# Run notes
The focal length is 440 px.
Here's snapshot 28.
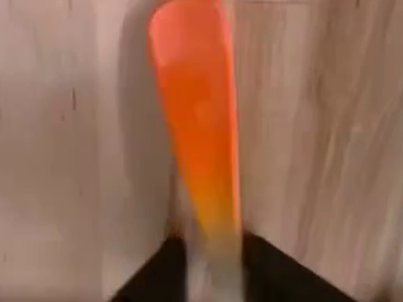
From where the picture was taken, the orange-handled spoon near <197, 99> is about 9.1 cm away.
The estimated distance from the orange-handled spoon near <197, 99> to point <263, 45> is 1.9 cm.
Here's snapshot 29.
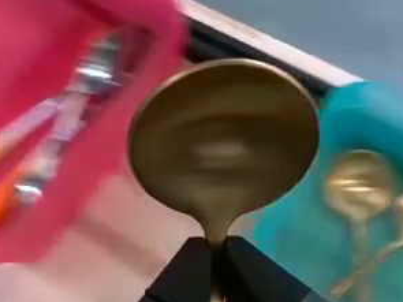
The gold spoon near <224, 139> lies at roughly 10.2 cm from the camera.
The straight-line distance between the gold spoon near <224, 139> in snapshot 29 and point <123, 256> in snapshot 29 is 19.3 cm.
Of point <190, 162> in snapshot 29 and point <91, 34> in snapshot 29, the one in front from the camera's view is point <190, 162> in snapshot 29.
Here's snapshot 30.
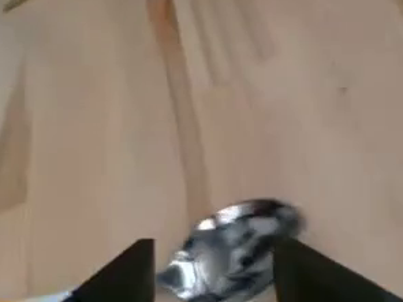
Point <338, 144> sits 16.1 cm from the camera.
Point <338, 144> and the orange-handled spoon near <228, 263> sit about 5.8 cm from each other.
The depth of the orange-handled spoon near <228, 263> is 14.8 cm.
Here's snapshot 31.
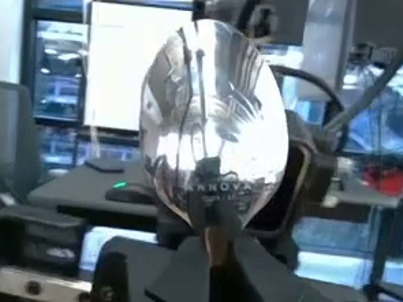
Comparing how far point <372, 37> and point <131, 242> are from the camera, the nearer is point <131, 242>.
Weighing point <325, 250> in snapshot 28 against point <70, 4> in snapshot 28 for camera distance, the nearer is point <70, 4> in snapshot 28.
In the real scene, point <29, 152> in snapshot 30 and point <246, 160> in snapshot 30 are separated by 12.7 cm, point to point.
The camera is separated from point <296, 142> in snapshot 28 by 10.4 cm.
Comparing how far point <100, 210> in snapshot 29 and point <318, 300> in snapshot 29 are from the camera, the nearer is point <318, 300> in snapshot 29.
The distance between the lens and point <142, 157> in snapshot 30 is 19.7 cm.
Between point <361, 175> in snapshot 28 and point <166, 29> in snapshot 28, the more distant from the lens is point <361, 175> in snapshot 28.
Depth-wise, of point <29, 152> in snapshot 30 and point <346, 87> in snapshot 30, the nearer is point <346, 87> in snapshot 30.
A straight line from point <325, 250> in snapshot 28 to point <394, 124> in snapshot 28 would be 3.5 cm long.
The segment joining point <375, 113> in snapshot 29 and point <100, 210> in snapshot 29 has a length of 17.3 cm.
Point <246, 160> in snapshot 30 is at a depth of 17.4 cm.
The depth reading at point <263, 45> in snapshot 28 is 9.6 cm.
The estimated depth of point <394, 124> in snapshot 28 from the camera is 10.5 cm.
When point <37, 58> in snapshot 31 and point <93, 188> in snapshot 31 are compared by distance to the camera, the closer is point <93, 188> in snapshot 31.
